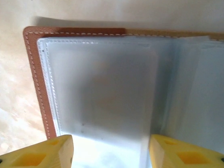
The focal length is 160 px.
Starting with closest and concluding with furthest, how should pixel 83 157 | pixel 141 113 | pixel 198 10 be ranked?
1. pixel 198 10
2. pixel 141 113
3. pixel 83 157

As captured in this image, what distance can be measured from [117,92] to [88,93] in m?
0.02

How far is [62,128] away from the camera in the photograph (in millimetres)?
110

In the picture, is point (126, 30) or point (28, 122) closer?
point (126, 30)

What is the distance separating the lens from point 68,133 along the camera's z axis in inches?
4.33

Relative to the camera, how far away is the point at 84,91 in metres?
0.09

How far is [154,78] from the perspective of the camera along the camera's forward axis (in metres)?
0.08

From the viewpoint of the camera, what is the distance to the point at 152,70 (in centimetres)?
7.5

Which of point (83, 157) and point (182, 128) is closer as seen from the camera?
point (182, 128)

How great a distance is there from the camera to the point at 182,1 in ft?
0.22

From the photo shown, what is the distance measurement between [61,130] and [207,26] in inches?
4.16

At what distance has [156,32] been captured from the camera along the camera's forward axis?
0.07 metres

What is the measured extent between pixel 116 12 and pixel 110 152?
3.29 inches

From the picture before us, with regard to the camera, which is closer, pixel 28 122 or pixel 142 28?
pixel 142 28

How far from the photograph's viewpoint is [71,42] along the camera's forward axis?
0.263ft

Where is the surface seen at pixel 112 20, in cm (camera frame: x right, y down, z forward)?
(0.0, -3.2, 7.8)

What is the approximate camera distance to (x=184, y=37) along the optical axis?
71 millimetres

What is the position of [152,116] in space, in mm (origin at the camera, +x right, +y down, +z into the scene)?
(22, 17, 86)

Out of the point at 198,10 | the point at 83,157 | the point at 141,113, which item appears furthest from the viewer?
the point at 83,157

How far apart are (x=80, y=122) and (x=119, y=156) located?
0.111 ft

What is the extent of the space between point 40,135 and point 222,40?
0.14 metres

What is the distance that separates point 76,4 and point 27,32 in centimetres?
3.8

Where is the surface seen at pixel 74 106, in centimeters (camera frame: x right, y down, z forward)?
(-2.3, 1.4, 9.7)
